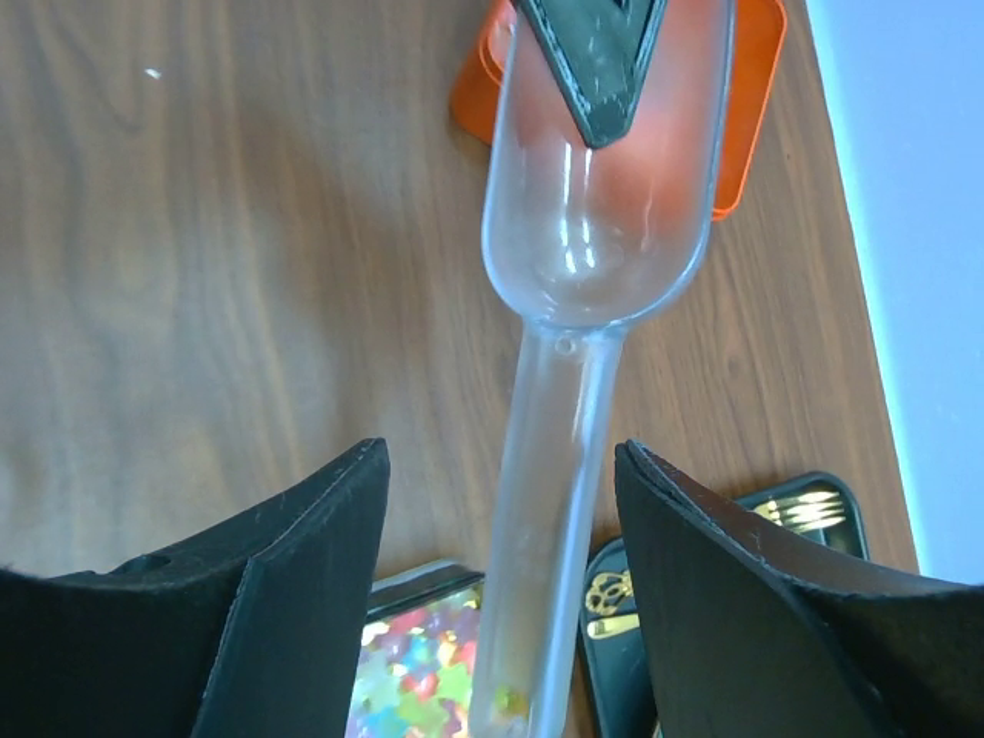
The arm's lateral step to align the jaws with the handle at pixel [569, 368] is 0.7 inches to the right.
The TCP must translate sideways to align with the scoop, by 1.0 inches to the right.
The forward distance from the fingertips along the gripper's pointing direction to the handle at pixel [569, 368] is 0.5 inches.
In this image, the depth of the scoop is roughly 6.2 inches.
